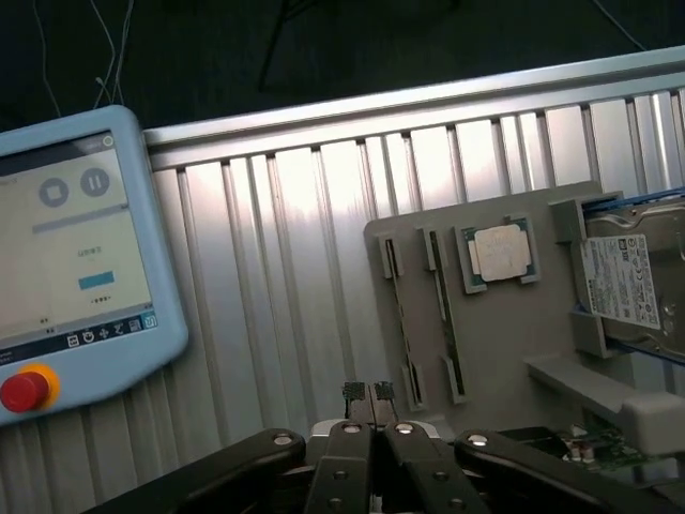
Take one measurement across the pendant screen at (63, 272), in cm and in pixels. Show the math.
Real size ≈ 16.3 cm
Edge pixels: (35, 150), (80, 344)
Size in the image = √((80 − 35)² + (344 − 150)²) = 199 px
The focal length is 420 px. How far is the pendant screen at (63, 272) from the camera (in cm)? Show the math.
Distance = focal length × real size ÷ size in the image = 420 × 16.3 ÷ 199 = 34.4 cm
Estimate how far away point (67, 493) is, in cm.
37.1
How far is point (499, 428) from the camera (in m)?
0.359
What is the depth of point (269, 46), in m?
1.106
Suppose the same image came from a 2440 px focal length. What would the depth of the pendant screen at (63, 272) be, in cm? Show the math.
Distance = focal length × real size ÷ size in the image = 2440 × 16.3 ÷ 199 = 199.9 cm
